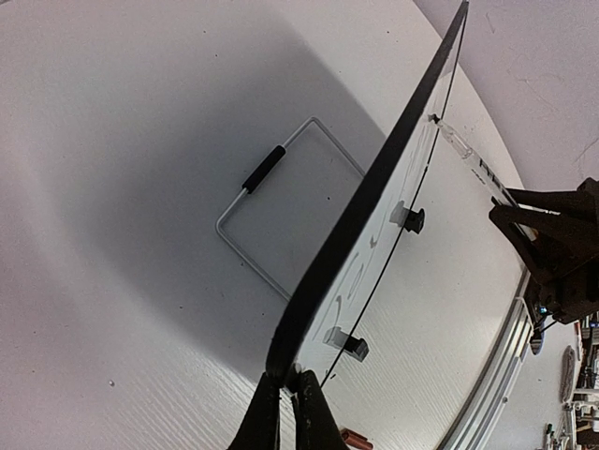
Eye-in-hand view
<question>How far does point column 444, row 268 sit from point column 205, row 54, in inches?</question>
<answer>14.5 inches</answer>
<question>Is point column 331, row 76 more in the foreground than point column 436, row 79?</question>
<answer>No</answer>
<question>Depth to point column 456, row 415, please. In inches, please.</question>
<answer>13.1 inches</answer>
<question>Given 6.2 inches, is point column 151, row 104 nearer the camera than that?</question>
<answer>No</answer>
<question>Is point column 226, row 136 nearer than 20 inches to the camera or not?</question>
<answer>Yes</answer>
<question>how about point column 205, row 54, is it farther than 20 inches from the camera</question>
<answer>No</answer>
